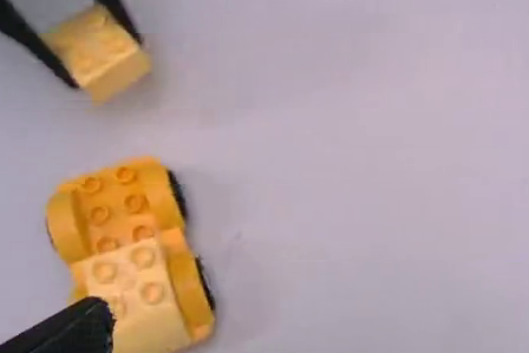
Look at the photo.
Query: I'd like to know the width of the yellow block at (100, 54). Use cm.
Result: 3.2 cm
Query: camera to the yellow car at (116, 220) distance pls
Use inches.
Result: 8.6 in
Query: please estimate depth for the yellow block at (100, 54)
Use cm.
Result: 22.0 cm
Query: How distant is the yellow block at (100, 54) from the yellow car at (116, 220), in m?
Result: 0.079 m
